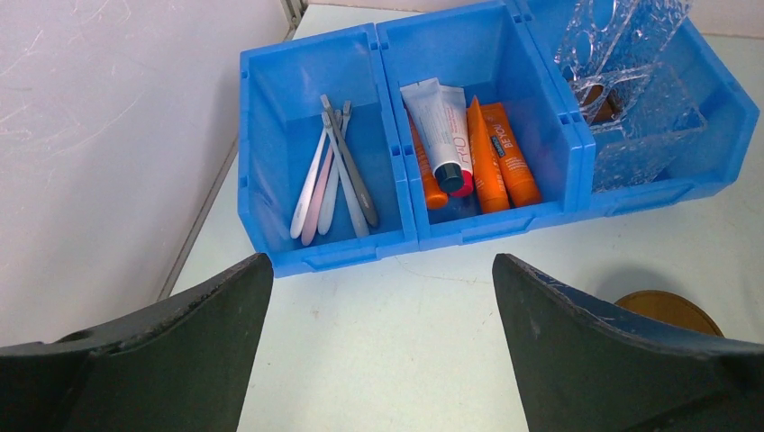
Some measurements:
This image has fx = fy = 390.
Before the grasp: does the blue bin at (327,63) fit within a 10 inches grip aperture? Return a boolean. True
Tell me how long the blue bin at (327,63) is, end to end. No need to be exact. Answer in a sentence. The estimated length of the blue bin at (327,63) is 10 inches.
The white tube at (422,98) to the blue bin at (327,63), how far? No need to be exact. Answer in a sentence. From the white tube at (422,98) to the blue bin at (327,63) it is 5 inches.
